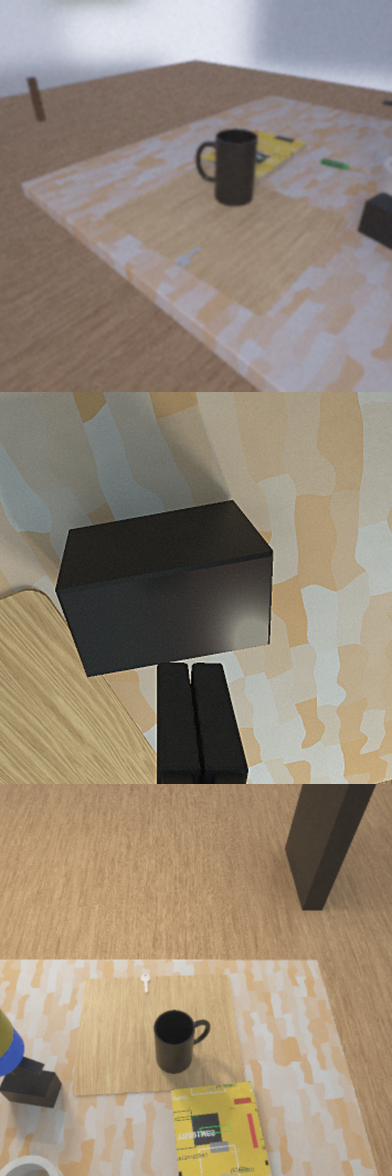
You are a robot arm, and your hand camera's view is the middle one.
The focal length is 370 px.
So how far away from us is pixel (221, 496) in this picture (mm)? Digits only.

179

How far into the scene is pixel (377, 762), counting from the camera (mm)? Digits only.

332

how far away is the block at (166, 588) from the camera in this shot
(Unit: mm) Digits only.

133

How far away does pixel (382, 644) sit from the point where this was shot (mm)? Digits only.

252

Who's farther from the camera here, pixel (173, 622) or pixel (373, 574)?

pixel (373, 574)

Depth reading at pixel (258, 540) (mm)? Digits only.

142

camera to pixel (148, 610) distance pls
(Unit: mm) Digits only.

136

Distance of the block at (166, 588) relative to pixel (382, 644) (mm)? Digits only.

180

